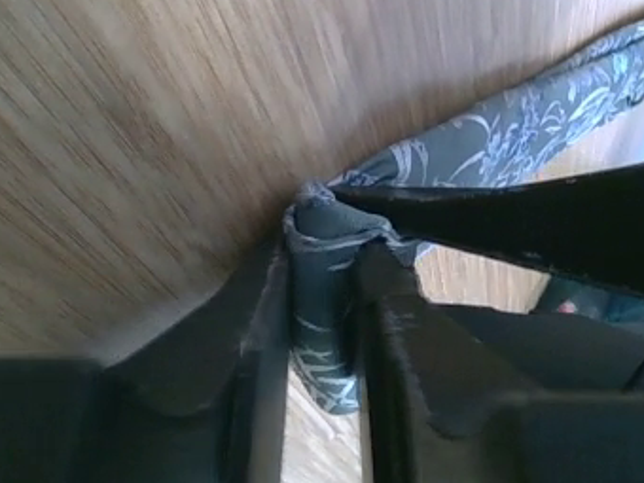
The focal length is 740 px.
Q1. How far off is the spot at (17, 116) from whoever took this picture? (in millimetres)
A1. 86 mm

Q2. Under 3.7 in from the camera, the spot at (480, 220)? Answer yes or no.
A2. No

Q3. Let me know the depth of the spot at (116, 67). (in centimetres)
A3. 9.5 cm

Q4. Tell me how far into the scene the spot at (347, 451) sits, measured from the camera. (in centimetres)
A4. 27.7 cm

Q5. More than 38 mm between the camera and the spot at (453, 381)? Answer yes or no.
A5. Yes

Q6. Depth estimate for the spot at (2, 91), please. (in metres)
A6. 0.082 m

